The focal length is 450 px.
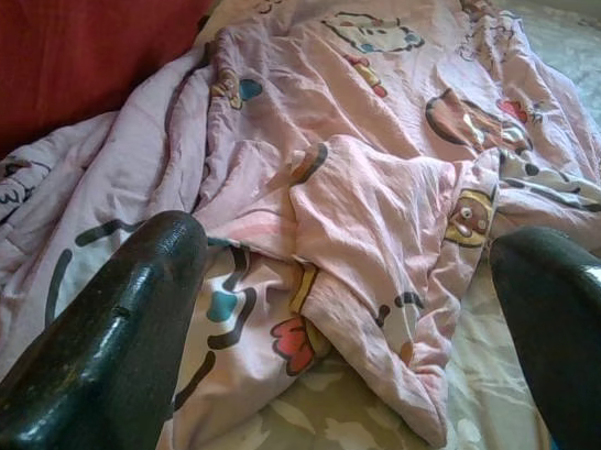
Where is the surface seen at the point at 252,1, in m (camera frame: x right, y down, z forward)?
(-0.094, -0.440, 0.880)

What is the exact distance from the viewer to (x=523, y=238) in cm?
9.2

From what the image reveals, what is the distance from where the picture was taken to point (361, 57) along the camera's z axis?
2.589 ft

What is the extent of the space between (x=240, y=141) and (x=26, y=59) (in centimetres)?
25.3

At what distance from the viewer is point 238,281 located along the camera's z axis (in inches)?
14.82

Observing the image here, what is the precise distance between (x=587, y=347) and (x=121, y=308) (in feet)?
0.231

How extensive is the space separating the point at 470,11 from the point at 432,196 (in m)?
0.734

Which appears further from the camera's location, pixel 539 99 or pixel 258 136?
pixel 539 99

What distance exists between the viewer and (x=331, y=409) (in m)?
0.369

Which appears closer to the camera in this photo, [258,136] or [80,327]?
[80,327]

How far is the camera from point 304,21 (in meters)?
0.847

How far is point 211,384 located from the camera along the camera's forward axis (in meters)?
0.323

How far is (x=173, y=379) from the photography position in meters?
0.086

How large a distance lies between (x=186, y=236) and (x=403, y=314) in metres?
0.330

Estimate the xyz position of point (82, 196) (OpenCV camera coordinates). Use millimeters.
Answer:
(-179, -23, 373)

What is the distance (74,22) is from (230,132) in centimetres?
22.1

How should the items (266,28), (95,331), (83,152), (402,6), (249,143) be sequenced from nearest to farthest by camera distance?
1. (95,331)
2. (83,152)
3. (249,143)
4. (266,28)
5. (402,6)

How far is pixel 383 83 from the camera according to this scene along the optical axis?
747mm

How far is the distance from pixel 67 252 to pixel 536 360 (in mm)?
342

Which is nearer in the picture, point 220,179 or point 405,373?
point 405,373

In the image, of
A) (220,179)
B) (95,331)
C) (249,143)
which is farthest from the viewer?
(249,143)

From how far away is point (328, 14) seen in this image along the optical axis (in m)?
0.883

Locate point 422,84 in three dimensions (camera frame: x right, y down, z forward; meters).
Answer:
(0.212, -0.245, 0.771)
